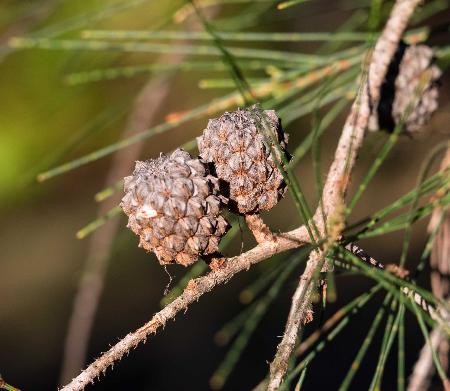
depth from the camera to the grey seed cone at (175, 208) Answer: 9.0 centimetres
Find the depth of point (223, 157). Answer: 9.6 centimetres
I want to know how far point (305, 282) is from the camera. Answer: 9.3 centimetres
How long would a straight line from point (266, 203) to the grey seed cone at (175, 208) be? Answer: 1.7 centimetres
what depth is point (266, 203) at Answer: 9.8 centimetres
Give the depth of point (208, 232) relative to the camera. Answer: 9.2 centimetres
